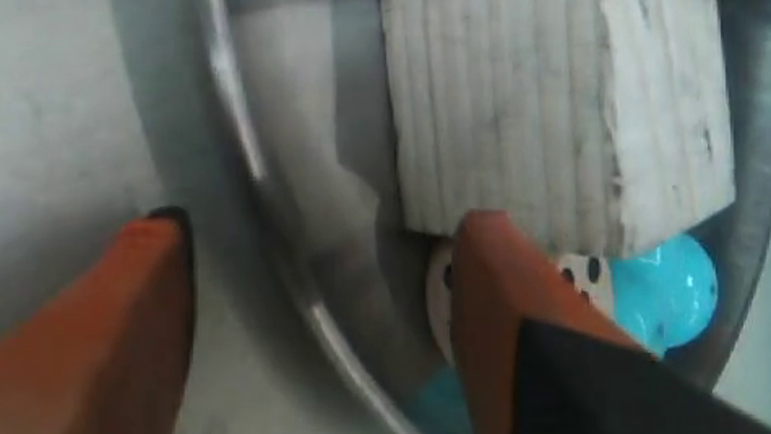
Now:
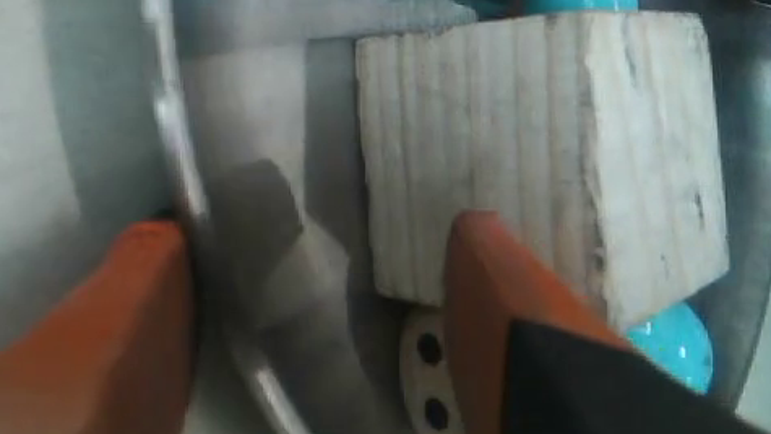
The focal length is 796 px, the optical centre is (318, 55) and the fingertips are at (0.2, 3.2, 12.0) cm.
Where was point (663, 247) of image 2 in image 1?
[675, 178]
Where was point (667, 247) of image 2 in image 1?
[679, 178]
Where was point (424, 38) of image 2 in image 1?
out of view
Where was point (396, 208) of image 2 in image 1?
[424, 152]
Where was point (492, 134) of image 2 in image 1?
[515, 79]
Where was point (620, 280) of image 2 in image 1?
[636, 206]
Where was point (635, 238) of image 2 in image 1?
[650, 168]
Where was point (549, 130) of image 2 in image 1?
[568, 72]
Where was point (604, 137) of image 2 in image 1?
[620, 75]
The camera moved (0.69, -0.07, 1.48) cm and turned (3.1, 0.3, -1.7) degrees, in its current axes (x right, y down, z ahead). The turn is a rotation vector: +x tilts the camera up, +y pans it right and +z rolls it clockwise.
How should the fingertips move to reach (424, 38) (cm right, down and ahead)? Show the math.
Match in image 1: out of view, so can't triangulate
Estimated depth ≈ 13.7 cm
Right of the camera = (x − centre x) × depth ÷ focal length = (424 − 318) × 13.7 ÷ 796 = 1.8 cm
Down from the camera = (y − centre y) × depth ÷ focal length = (38 − 55) × 13.7 ÷ 796 = -0.3 cm
From the fingertips = (right, down, depth) − fingertips = (1.8, -0.3, 13.7) − (0.2, 3.2, 12.0) = (1.6, -3.5, 1.7) cm
Would closing now pinch that exact spot? no
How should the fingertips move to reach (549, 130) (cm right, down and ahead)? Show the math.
Match in image 1: (568, 72)
Lens distortion: small
Without the rotation = (568, 72) rotated by (-3.1, -0.3, 1.7) degrees = (563, 122)
Shift in x = 563 − 549 = 14 px
Pixels from centre = 563 − 318 = 245 px
Depth = (focal length × move right − pixels from centre × move ahead) ÷ shift = (796 × 0.69 − 245 × 1.48) ÷ 14 = (549.24 − 362.6) ÷ 14 = 186.64 ÷ 14 = 13.3 cm
Right of the camera = (x − centre x) × depth ÷ focal length = (549 − 318) × 13.3 ÷ 796 = 3.9 cm
Down from the camera = (y − centre y) × depth ÷ focal length = (130 − 55) × 13.3 ÷ 796 = 1.3 cm
From the fingertips = (right, down, depth) − fingertips = (3.9, 1.3, 13.3) − (0.2, 3.2, 12.0) = (3.7, -1.9, 1.3) cm
Would closing now pinch that exact spot? no
